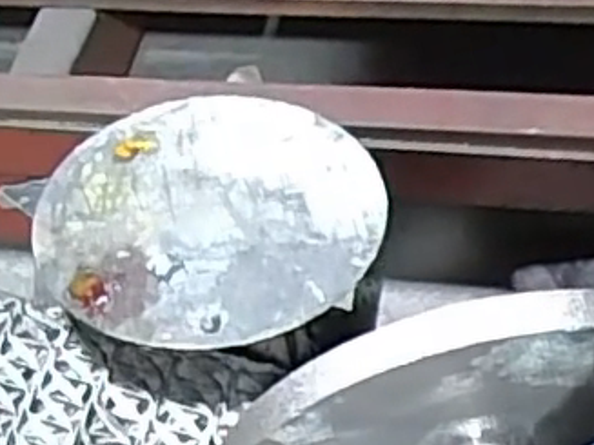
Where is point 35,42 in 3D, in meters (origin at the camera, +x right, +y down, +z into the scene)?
(-0.220, -0.152, 0.864)

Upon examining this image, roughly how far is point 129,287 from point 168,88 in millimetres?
316

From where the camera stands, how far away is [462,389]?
281 millimetres

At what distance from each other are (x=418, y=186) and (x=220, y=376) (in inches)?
9.52

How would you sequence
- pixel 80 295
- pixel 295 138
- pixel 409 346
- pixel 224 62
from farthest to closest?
pixel 224 62 → pixel 295 138 → pixel 80 295 → pixel 409 346

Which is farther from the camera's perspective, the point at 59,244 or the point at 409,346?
the point at 59,244

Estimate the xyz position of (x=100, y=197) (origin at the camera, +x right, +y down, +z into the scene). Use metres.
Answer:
(-0.097, -0.013, 0.510)

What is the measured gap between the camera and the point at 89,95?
0.749m

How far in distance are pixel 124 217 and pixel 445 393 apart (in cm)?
25.4

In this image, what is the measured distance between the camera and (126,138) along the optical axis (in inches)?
21.19

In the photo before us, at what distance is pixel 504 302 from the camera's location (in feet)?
0.892

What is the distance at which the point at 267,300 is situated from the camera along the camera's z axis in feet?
1.518

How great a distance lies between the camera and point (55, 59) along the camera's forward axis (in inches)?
34.47

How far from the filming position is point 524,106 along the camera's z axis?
721mm

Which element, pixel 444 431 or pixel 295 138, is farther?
pixel 295 138

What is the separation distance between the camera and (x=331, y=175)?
20.31 inches

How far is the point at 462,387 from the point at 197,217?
0.784 feet

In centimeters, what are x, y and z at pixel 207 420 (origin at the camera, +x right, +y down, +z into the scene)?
(-4.0, 8.9, 46.9)

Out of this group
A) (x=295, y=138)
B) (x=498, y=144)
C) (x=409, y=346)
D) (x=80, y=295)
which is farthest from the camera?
(x=498, y=144)

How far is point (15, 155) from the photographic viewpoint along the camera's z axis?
2.315 feet

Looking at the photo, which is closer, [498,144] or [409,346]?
[409,346]

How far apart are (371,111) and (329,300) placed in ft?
0.953

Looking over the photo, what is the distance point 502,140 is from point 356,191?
238 mm
